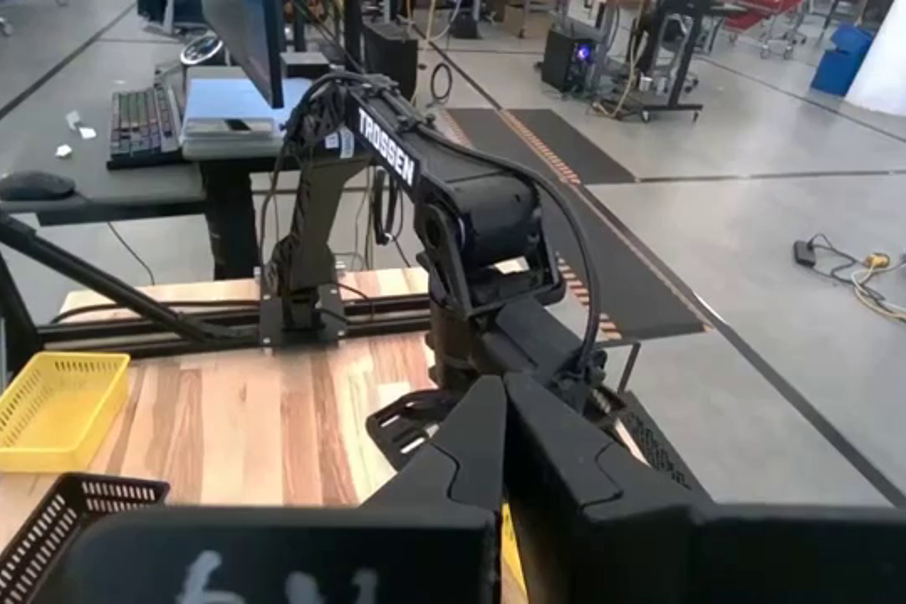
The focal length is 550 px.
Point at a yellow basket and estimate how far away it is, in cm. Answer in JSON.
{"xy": [37, 435], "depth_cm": 63.6}
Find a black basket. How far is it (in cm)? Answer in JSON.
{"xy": [86, 495], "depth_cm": 56.4}
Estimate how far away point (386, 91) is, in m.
0.440
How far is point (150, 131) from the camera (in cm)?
121.3
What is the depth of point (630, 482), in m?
0.063
